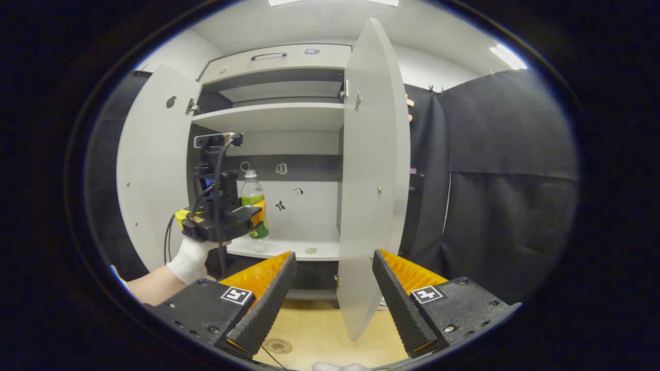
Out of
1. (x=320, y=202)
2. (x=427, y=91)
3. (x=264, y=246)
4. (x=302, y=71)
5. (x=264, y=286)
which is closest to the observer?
(x=264, y=286)

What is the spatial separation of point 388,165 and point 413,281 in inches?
5.10

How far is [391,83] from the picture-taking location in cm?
13.5

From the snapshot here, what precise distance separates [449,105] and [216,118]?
51.60 inches

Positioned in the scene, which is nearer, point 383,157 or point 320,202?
point 383,157

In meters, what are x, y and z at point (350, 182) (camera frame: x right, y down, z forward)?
(0.040, -0.016, 0.330)

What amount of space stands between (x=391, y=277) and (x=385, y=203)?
0.097m

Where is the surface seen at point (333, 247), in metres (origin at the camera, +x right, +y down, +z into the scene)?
(0.009, 0.210, 0.500)

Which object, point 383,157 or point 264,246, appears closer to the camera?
point 383,157

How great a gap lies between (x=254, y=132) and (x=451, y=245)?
53.81 inches

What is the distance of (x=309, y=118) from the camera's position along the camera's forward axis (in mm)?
441

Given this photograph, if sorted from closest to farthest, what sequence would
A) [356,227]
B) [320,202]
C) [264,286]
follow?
[264,286] < [356,227] < [320,202]

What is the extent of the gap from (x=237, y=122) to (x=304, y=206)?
427mm

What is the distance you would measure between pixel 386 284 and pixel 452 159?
1.131 m

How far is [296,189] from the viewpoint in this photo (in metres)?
0.621

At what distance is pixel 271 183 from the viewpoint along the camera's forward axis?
0.611m

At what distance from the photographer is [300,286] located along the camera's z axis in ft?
1.827

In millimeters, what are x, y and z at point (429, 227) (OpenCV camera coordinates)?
(686, 302, 970)

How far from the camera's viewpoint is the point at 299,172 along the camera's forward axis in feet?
2.010

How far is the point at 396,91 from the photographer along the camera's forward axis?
134mm

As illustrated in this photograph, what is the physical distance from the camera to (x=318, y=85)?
0.478 m

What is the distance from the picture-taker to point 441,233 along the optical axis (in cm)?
96.7
